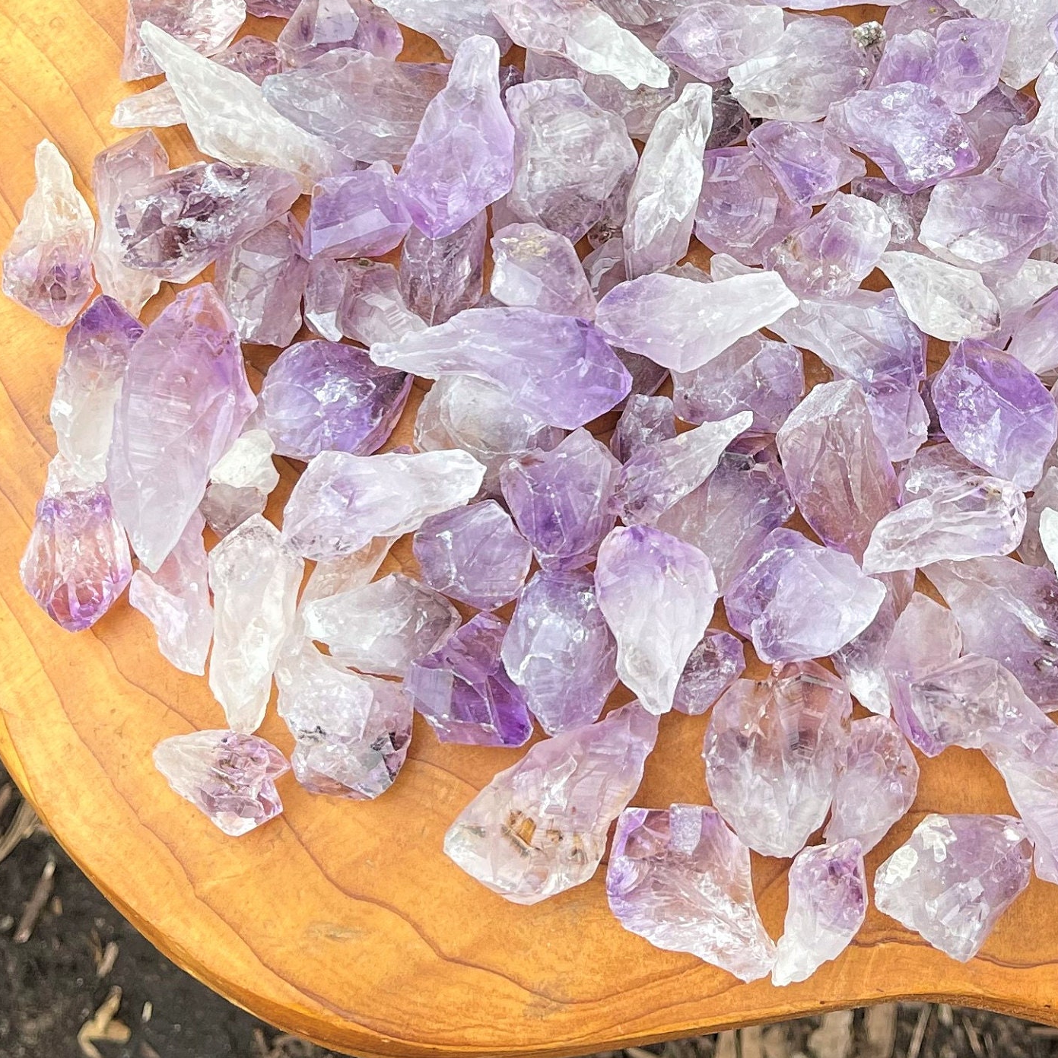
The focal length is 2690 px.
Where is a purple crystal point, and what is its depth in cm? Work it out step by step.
Location: (553, 809)
Edges: (478, 880), (656, 716)
Span in the image = sqrt((656 - 478)^2 + (880 - 716)^2) = 242 px
Real span ≈ 3.4 cm
Distance from the camera = focal length * real span / span in the image = 2690 * 3.4 / 242 = 37.8 cm
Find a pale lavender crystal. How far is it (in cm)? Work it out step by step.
Location: (176, 419)
Edges: (140, 560), (208, 287)
Span in the image = sqrt((208 - 140)^2 + (560 - 287)^2) = 281 px
Real span ≈ 4.1 cm
Distance from the camera = focal length * real span / span in the image = 2690 * 4.1 / 281 = 39.2 cm
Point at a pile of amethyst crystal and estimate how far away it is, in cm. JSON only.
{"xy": [868, 239], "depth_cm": 39.8}
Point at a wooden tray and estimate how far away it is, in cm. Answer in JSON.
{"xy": [562, 964], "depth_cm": 38.8}
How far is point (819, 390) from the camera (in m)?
0.394
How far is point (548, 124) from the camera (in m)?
0.398
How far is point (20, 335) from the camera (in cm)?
40.7
